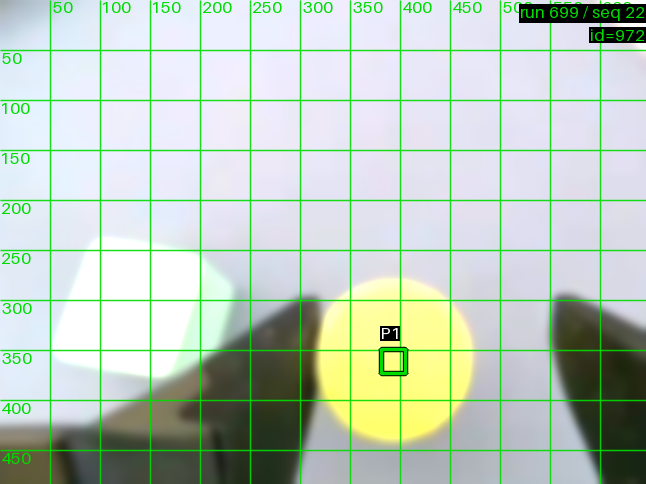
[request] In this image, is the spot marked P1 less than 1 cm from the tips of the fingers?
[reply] no
